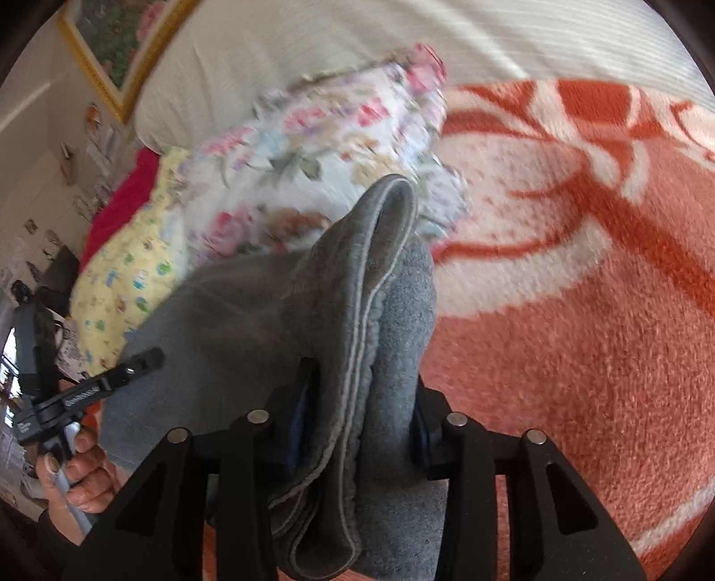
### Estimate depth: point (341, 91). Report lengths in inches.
The distance between the lens and point (341, 91) is 10.1 in.

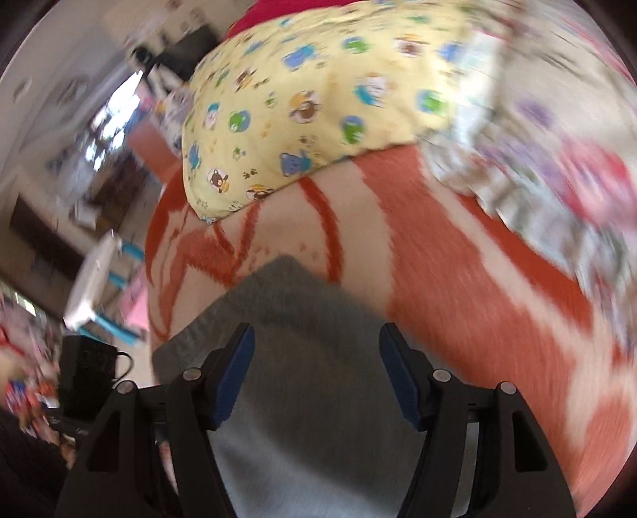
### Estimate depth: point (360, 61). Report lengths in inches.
The distance between the lens and point (360, 61) is 6.3 in.

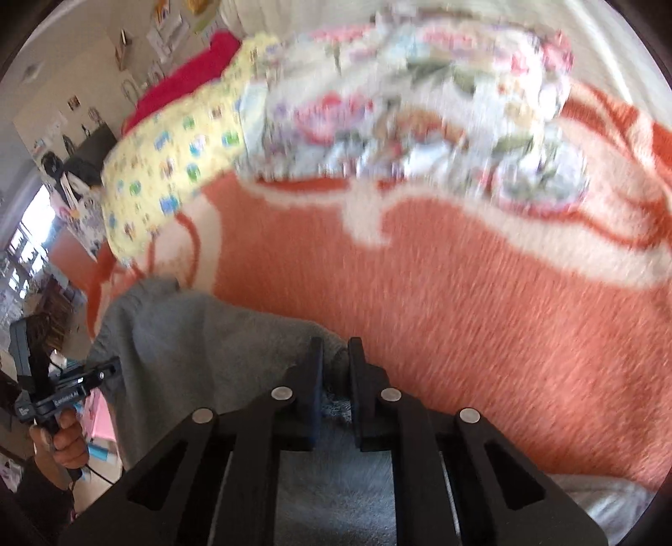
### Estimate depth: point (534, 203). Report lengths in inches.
The distance between the lens and point (534, 203) is 6.2 in.

